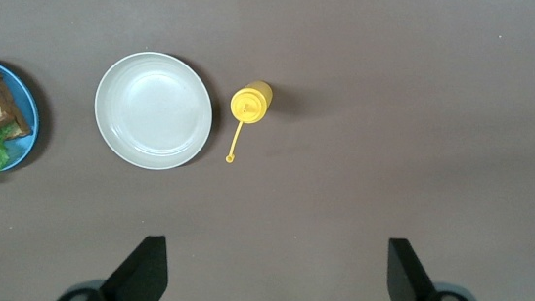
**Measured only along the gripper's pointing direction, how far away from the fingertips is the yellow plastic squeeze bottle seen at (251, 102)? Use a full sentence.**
The approach-axis offset between the TCP and the yellow plastic squeeze bottle seen at (251, 102) is 33.2 centimetres.

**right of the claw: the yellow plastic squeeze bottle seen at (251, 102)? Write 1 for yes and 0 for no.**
0

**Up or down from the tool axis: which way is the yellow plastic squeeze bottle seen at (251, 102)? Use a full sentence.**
To aim directly at the yellow plastic squeeze bottle seen at (251, 102), the end effector must shift, in its own frame, up.

